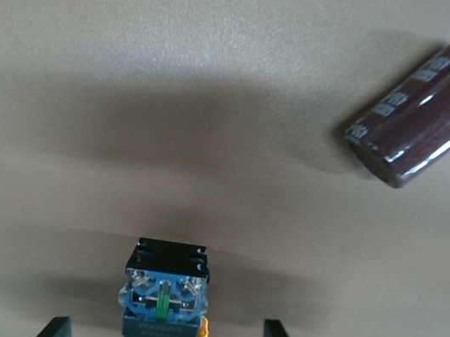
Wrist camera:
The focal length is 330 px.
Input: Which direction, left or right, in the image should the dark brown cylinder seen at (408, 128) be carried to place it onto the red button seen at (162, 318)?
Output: Left.
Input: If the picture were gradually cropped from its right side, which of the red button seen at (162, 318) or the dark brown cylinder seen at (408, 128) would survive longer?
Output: The red button.
